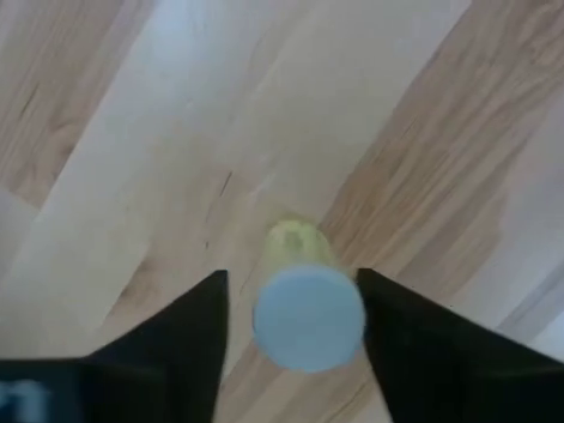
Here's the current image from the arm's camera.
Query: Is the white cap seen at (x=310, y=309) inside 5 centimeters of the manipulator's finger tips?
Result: yes
